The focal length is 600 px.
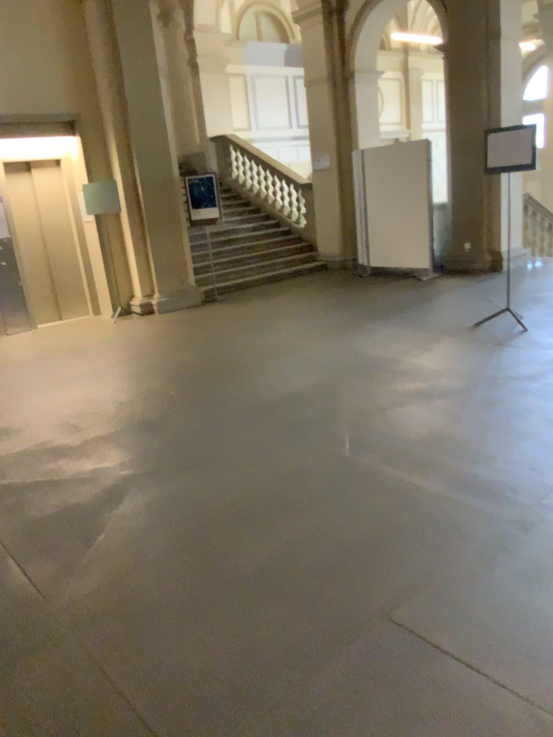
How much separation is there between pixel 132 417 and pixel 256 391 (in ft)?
3.14

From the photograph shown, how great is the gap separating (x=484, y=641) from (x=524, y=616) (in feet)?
0.69

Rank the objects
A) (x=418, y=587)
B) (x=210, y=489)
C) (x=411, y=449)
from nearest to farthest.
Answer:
(x=418, y=587) < (x=210, y=489) < (x=411, y=449)

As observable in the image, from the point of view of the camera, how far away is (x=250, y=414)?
4.25m

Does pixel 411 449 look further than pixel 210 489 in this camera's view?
Yes

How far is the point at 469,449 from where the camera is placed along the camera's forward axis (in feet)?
11.1

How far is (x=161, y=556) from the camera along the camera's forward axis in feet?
8.81

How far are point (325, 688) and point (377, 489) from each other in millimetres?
1286

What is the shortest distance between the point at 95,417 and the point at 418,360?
2609mm

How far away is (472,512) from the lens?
277cm

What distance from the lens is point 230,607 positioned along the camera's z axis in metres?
2.31

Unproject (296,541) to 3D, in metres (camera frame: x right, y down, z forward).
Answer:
(0.10, 0.81, 2.69)

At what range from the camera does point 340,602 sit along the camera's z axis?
2279mm

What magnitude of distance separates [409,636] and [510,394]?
7.90ft

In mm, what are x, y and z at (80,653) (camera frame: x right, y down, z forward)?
(-692, 1043, 2148)

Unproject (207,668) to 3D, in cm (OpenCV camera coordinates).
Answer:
(-23, 103, 202)

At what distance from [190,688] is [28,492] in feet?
6.26

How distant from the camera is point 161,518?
300 cm

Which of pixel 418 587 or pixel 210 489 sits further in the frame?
pixel 210 489

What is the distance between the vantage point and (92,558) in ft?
8.95

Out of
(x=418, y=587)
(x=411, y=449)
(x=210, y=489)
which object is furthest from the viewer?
(x=411, y=449)

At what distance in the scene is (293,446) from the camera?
144 inches
